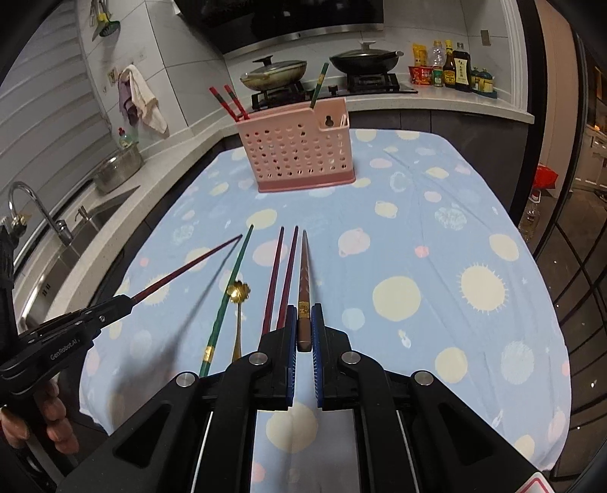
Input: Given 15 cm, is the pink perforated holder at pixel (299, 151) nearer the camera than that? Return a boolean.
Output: false
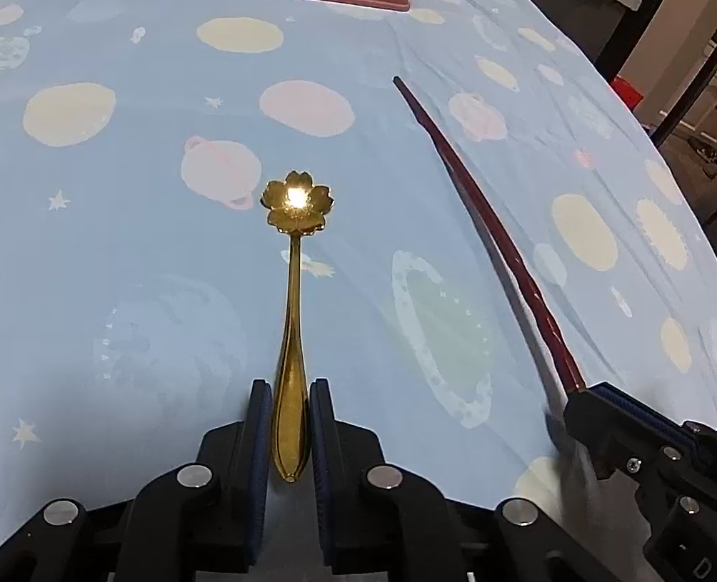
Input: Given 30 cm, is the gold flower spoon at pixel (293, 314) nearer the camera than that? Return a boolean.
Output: true
